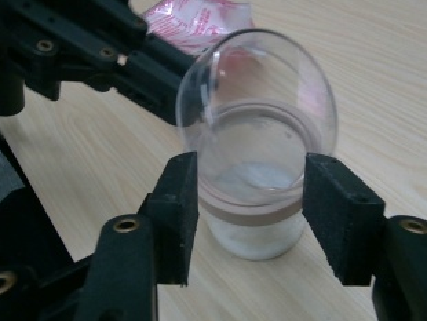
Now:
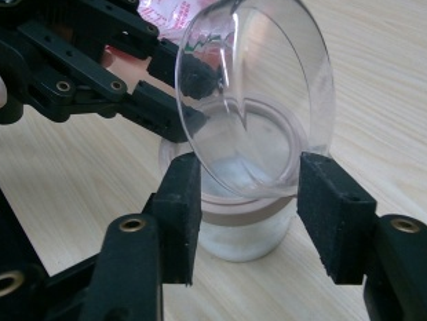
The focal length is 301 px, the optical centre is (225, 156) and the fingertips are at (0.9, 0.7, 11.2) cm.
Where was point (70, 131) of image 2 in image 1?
[96, 133]
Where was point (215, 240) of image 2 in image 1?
[231, 238]
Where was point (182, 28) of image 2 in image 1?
[202, 34]
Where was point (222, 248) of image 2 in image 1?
[238, 247]
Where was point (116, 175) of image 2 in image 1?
[140, 176]
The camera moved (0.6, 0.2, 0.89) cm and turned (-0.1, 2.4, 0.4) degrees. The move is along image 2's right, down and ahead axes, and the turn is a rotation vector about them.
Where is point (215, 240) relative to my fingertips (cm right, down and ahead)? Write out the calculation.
Same point in image 1: (231, 238)
Lens distortion: small
With the camera's turn undone = (231, 238) rotated by (0.1, -2.4, -0.4) degrees = (219, 237)
Disparity in x = 219 - 215 = 4 px, too small to triangulate
Depth by eye: about 18.3 cm
Right of the camera = (x - centre x) * depth / focal length = (215 - 225) * 18.3 / 301 = -0.6 cm
Down from the camera = (y - centre y) * depth / focal length = (240 - 156) * 18.3 / 301 = 5.1 cm
From the fingertips = (right, down, depth) - fingertips = (-0.6, 5.1, 18.3) - (0.9, 0.7, 11.2) = (-1.5, 4.4, 7.1) cm
If I closed now, would that point be between the fingertips? no
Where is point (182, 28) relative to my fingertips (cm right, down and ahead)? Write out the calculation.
Same point in image 1: (202, 34)
Lens distortion: small
With the camera's turn undone = (202, 34) rotated by (0.1, -2.4, -0.4) degrees = (188, 33)
Disparity in x = 188 - 182 = 6 px, too small to triangulate
Depth by eye: about 32.1 cm
Right of the camera: about -4.6 cm
Down from the camera: about -13.8 cm
From the fingertips = (right, down, depth) - fingertips = (-4.6, -13.8, 32.1) - (0.9, 0.7, 11.2) = (-5.5, -14.5, 20.9) cm
If I closed now, would that point be between the fingertips? no
